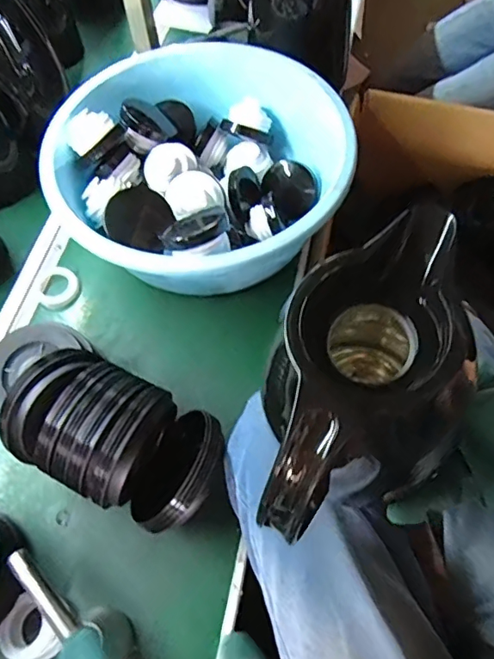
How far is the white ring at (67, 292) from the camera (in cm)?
67.2
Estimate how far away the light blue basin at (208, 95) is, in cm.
66.3
